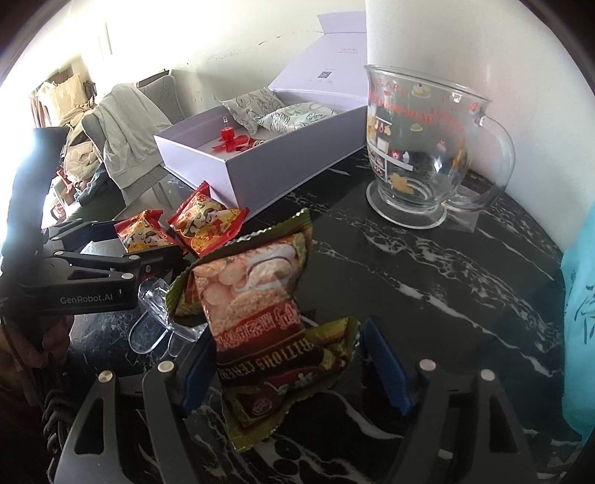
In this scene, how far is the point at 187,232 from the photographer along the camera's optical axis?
0.573ft

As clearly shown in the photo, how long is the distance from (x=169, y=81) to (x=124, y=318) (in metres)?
1.019

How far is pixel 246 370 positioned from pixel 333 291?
76 mm

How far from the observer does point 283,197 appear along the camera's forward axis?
0.207 metres

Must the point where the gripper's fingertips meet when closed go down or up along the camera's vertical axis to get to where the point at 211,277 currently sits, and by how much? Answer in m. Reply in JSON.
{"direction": "up", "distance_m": 0.028}

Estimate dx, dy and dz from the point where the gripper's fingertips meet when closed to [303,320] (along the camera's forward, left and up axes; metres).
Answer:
(0.002, -0.004, 0.000)

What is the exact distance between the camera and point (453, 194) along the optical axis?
139mm

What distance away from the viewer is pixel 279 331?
86 millimetres

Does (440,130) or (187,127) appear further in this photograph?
(187,127)

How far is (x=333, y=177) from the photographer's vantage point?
0.222 m

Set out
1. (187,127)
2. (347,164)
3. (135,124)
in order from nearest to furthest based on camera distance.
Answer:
(347,164), (187,127), (135,124)

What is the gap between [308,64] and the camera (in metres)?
0.303

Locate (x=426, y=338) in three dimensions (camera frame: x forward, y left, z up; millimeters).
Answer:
(114, -77, -48)

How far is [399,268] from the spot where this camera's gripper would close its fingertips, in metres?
0.079

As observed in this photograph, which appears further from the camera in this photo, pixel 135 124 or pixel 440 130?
pixel 135 124

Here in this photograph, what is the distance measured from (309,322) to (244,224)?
10.1 centimetres

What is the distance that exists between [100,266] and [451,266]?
0.238 metres

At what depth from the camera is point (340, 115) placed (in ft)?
0.655

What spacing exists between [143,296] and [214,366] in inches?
2.96

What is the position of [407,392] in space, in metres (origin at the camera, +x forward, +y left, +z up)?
(0.060, -0.037, -0.045)

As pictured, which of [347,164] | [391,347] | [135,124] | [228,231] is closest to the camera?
[391,347]

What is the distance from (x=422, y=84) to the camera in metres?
0.081

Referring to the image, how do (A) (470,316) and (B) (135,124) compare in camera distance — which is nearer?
(A) (470,316)

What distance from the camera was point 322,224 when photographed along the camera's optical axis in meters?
0.180

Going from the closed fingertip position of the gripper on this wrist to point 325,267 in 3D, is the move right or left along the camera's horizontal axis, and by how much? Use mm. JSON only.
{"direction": "right", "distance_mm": 19}

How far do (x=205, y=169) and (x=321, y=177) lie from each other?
11.4 centimetres

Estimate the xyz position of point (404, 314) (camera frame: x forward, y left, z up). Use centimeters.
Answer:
(12.6, -6.7, -3.5)
